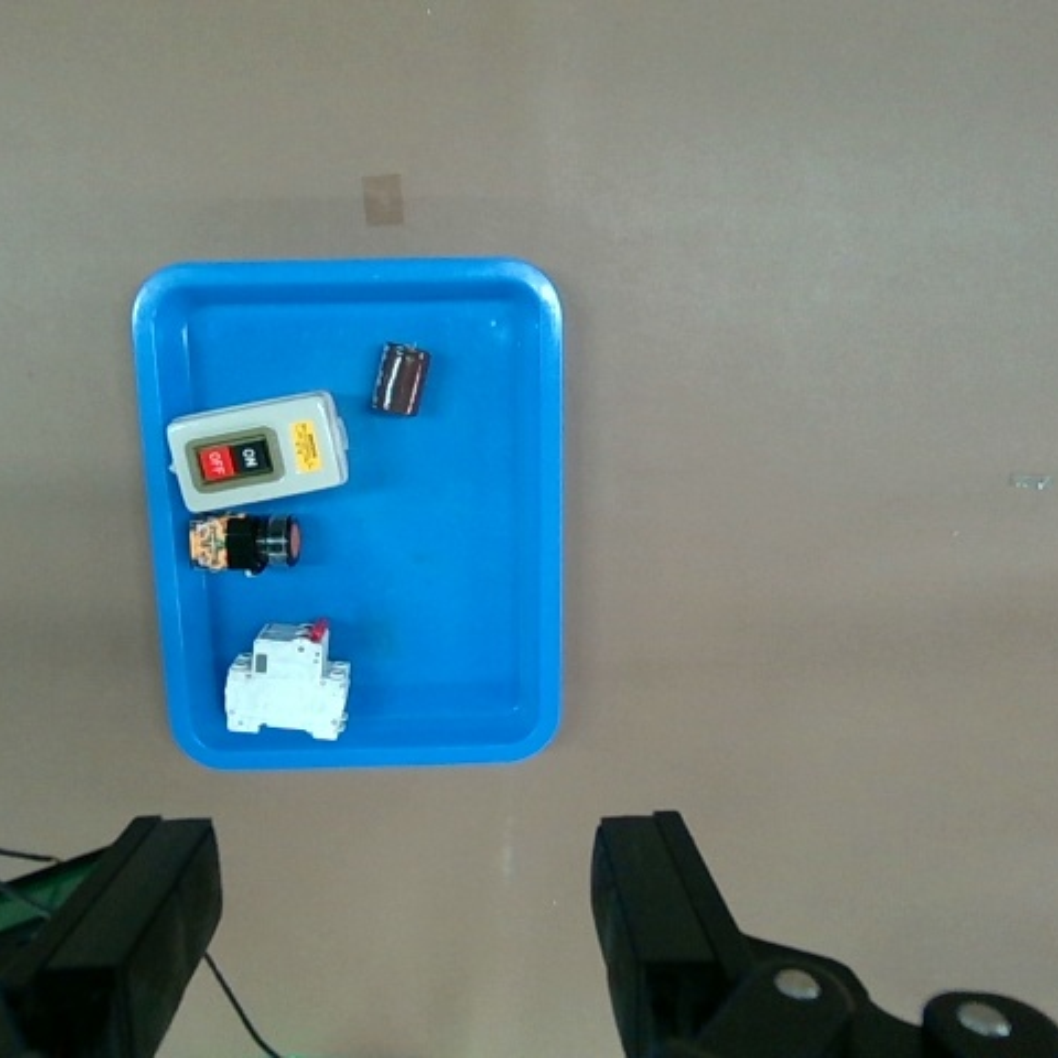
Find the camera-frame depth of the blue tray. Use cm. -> 58.4 cm
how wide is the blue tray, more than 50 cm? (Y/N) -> N
